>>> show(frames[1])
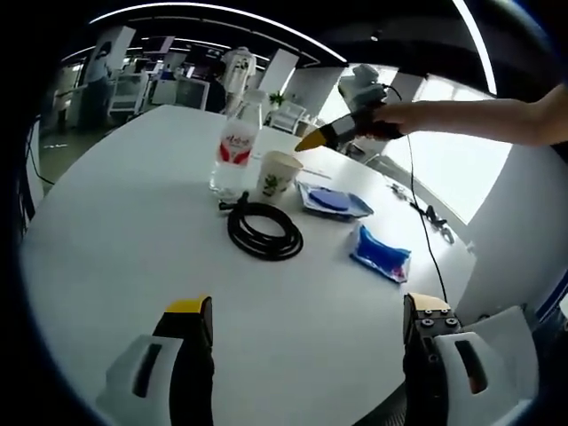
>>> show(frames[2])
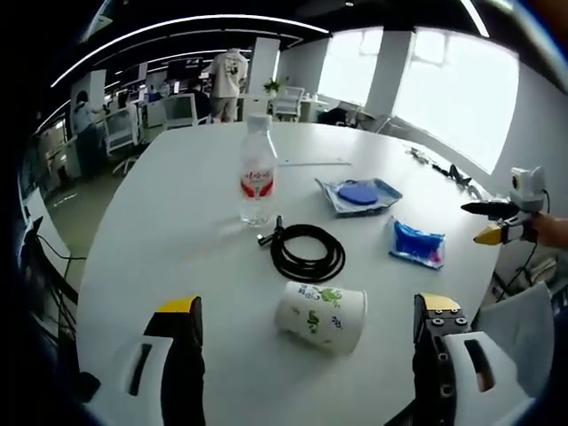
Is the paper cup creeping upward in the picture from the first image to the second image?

No

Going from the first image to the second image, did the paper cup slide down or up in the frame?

Down

